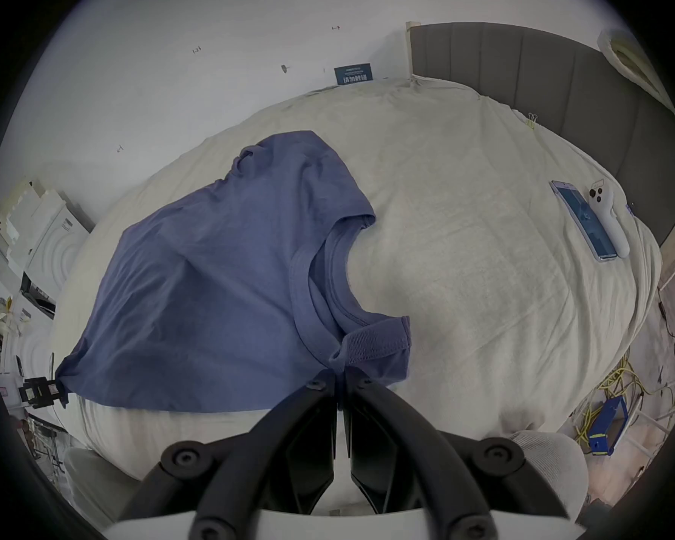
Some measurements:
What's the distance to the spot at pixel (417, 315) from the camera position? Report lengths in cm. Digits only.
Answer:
16.6
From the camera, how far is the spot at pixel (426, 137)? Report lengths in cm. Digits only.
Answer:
30.6
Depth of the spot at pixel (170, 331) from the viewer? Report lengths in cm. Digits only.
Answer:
19.7
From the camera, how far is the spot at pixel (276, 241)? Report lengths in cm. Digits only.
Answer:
23.0
